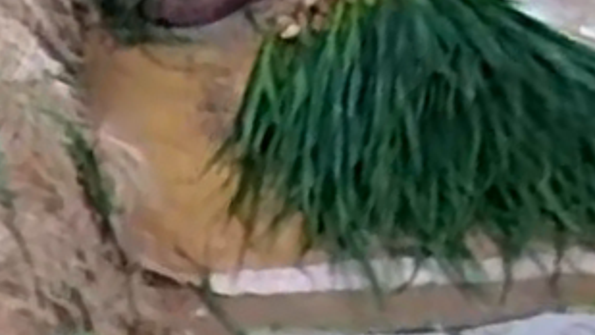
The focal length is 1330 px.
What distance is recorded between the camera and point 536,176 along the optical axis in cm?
151.1

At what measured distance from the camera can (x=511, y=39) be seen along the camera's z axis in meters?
1.599

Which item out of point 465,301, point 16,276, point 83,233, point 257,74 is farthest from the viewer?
point 257,74

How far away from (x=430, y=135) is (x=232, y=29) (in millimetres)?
494

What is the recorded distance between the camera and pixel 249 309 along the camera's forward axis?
138.1 centimetres

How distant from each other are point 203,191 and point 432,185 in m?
0.260

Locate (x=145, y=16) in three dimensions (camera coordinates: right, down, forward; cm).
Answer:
(-22.5, -22.5, 199.8)

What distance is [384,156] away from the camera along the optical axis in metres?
1.517

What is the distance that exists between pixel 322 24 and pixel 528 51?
13.78 inches

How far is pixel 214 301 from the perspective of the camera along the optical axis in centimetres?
138.7

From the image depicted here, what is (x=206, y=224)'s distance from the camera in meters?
1.459

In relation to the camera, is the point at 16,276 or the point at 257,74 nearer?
the point at 16,276

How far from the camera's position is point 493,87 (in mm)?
1538

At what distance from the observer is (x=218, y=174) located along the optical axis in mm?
1563

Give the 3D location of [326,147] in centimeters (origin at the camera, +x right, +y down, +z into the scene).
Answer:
(3.5, -2.4, 159.0)

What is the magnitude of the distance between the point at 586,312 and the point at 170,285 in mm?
424

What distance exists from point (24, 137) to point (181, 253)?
380 millimetres

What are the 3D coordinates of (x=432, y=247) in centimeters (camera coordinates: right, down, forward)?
(14.8, 8.8, 146.5)

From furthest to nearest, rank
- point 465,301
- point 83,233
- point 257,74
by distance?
point 257,74, point 465,301, point 83,233

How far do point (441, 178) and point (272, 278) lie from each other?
0.245 metres

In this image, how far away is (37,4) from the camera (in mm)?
1452

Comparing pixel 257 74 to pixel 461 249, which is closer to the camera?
pixel 461 249

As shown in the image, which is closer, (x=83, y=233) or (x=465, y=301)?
(x=83, y=233)
